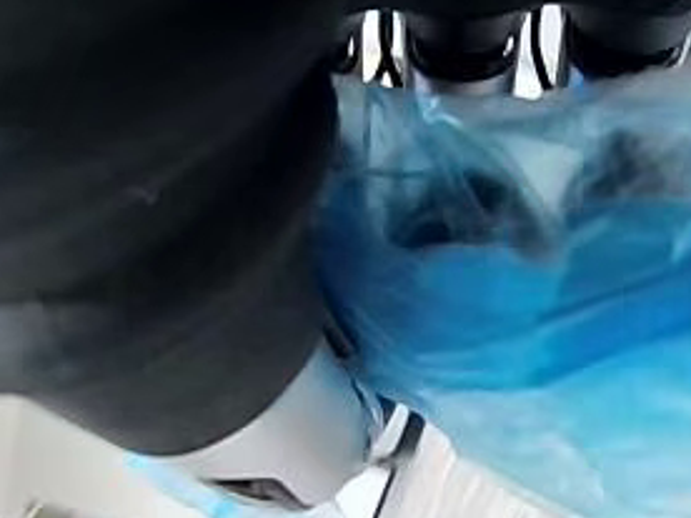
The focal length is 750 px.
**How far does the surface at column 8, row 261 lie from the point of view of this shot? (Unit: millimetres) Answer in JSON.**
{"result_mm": 56}

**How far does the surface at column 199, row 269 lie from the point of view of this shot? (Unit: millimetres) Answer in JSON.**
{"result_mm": 66}

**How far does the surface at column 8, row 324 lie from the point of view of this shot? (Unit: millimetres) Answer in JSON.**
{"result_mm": 64}

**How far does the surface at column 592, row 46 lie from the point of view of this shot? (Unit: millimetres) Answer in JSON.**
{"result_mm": 109}

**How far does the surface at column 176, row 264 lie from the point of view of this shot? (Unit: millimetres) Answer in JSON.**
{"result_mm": 65}

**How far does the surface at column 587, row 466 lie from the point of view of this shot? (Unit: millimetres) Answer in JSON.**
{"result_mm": 89}

